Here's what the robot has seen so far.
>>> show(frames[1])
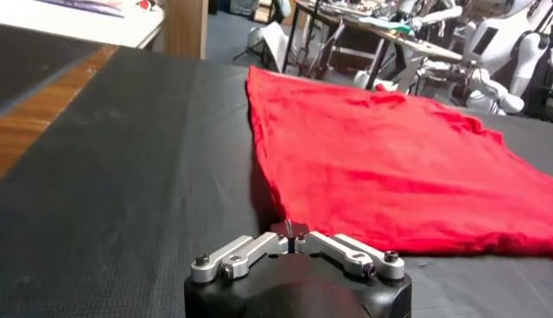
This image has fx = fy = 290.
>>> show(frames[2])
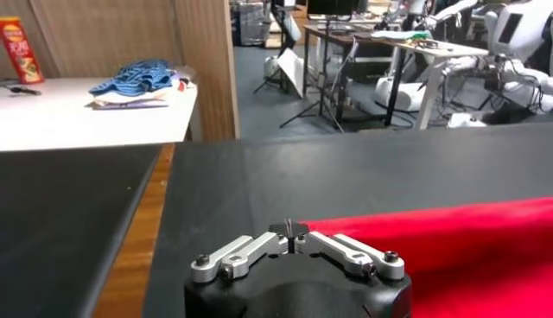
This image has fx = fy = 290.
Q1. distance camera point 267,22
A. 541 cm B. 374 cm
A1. A.

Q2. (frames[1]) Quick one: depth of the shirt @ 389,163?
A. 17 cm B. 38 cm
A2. B.

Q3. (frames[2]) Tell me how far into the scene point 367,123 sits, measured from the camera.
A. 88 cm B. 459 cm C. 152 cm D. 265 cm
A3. D.

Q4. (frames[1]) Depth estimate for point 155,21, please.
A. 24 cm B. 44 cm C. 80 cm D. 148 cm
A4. C.

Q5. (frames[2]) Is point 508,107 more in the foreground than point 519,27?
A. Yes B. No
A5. B.

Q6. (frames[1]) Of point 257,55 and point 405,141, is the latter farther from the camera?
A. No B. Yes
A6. A.

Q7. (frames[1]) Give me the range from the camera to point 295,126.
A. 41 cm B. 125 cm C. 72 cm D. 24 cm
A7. A.

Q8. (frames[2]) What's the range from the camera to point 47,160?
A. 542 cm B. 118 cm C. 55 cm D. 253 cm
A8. C.

